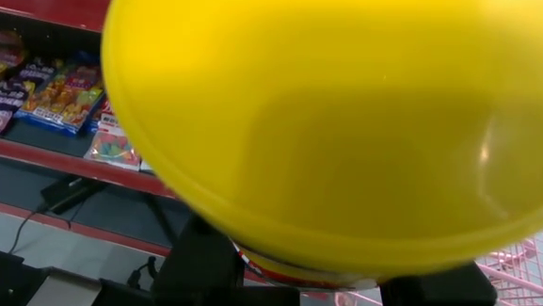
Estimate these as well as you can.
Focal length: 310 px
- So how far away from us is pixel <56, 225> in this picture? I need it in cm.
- Around 106.6 cm.
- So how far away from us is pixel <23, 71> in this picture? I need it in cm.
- Around 80.9 cm.
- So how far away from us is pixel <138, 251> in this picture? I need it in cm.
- Around 105.5 cm.
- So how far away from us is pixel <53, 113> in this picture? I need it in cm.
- Around 71.1 cm.
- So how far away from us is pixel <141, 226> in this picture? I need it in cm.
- Around 103.4 cm.
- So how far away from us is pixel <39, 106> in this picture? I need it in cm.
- Around 72.2 cm.
